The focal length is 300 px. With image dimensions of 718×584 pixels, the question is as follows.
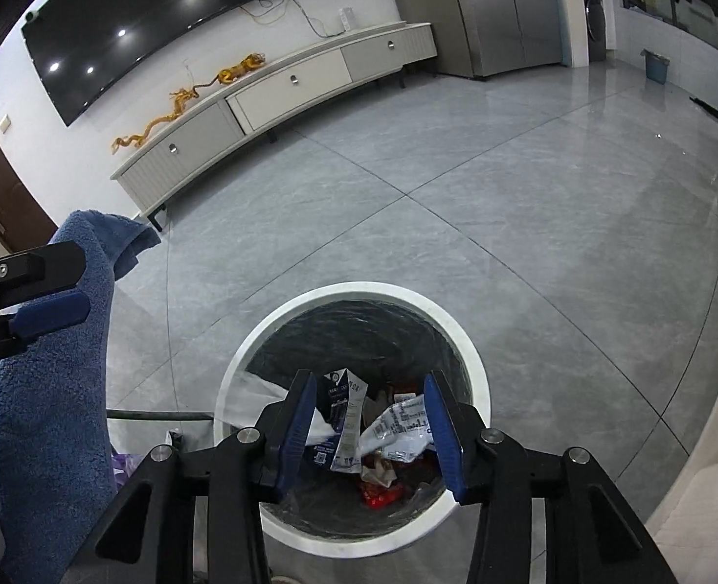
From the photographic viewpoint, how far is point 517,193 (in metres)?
0.67

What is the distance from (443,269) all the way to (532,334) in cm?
22.5

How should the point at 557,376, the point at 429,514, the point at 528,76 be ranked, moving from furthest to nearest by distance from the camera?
the point at 528,76 → the point at 557,376 → the point at 429,514

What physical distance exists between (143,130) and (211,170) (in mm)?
493

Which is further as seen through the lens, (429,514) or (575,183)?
(575,183)

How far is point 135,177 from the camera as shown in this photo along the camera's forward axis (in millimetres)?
1030

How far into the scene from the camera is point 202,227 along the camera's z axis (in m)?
1.07

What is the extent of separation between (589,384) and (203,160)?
1.57 m

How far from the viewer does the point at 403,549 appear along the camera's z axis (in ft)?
1.04

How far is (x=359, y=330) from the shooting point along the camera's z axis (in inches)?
13.15

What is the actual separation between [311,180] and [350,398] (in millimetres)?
839

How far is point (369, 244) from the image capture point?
2.317 ft

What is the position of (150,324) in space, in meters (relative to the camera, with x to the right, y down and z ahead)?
(-0.691, 0.102, 0.823)

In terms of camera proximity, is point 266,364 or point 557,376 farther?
point 557,376

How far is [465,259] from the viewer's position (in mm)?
595

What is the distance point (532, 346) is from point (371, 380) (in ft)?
0.92

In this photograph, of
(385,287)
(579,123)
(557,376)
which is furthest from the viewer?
(579,123)

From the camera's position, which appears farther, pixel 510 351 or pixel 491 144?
pixel 491 144

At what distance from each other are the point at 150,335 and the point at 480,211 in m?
1.02

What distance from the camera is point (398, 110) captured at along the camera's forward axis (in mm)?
1200

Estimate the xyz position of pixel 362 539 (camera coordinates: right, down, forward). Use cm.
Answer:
(0.0, 17.2, 15.8)

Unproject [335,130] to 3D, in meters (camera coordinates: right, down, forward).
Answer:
(-0.113, -0.736, 1.234)

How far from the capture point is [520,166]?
73.0 centimetres
